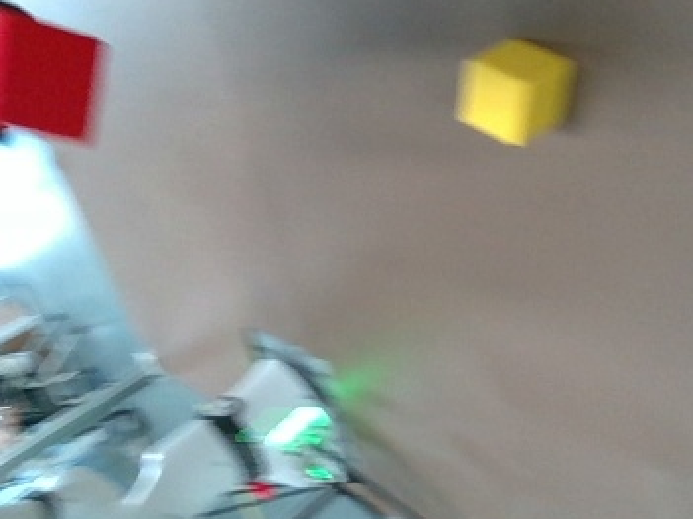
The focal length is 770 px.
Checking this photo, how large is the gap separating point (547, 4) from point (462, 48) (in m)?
0.09

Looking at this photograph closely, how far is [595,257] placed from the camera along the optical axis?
0.59 meters

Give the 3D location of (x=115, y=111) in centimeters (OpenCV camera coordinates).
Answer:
(-34.7, -22.2, 116.1)

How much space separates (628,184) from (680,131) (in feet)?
0.19

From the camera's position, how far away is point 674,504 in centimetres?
64.9

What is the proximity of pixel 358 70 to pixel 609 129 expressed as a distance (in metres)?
0.25

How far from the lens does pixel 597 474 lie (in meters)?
0.71

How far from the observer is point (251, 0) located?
2.536 feet

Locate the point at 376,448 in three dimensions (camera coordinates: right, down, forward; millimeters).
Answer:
(41, 260, 1036)

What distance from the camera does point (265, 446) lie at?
3.465 ft

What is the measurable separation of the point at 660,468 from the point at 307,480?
1.919ft

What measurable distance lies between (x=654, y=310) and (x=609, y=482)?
0.696ft

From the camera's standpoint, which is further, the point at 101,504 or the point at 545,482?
the point at 101,504

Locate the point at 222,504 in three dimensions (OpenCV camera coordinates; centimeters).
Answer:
(-17.9, 35.4, 108.8)

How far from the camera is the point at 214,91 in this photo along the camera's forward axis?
91.3cm

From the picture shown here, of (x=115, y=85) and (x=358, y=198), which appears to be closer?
(x=358, y=198)

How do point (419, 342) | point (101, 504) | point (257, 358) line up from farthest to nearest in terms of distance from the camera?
point (257, 358), point (101, 504), point (419, 342)

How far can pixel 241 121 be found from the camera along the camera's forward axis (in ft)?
2.94

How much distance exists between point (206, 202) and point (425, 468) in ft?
1.53

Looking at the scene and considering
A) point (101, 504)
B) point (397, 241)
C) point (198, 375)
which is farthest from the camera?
point (198, 375)

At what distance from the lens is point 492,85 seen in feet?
1.72

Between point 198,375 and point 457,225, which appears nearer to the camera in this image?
point 457,225

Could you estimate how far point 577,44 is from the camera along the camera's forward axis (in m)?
0.52
